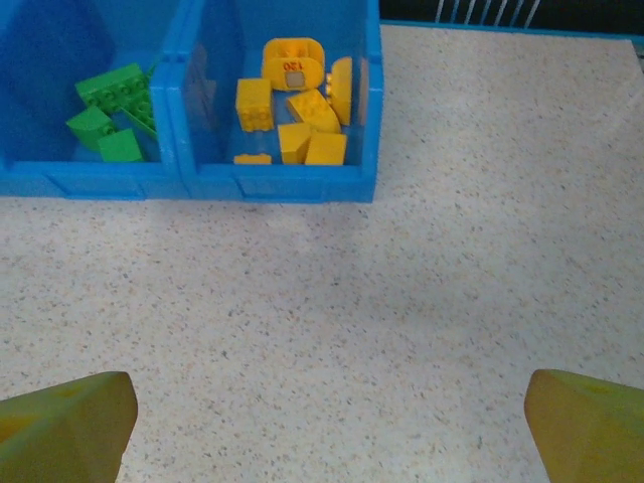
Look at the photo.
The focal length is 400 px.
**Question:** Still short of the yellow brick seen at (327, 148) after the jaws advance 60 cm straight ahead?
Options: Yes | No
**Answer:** No

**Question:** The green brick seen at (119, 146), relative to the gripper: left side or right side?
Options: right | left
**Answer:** left

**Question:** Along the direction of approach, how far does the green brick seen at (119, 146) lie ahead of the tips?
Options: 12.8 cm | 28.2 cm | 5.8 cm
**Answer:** 28.2 cm

